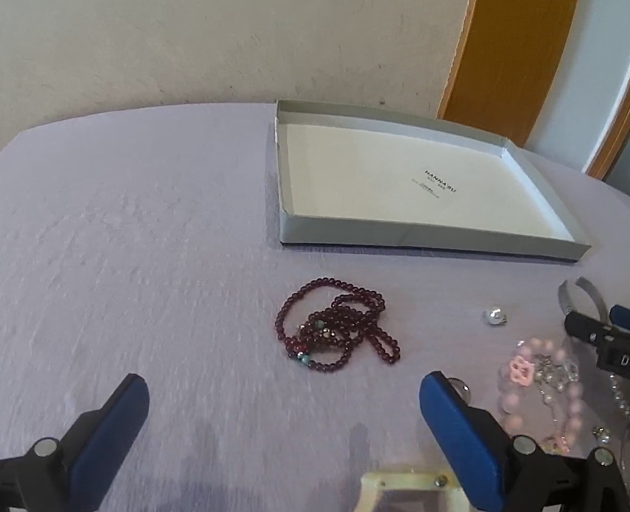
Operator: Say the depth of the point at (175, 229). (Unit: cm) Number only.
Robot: 22
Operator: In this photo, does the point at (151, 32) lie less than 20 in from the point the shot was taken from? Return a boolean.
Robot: True
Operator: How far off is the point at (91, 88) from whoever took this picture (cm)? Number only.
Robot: 33
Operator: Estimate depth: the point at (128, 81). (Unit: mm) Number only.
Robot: 338
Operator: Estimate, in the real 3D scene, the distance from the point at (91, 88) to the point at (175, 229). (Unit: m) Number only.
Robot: 0.31
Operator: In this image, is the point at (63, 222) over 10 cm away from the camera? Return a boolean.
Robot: True
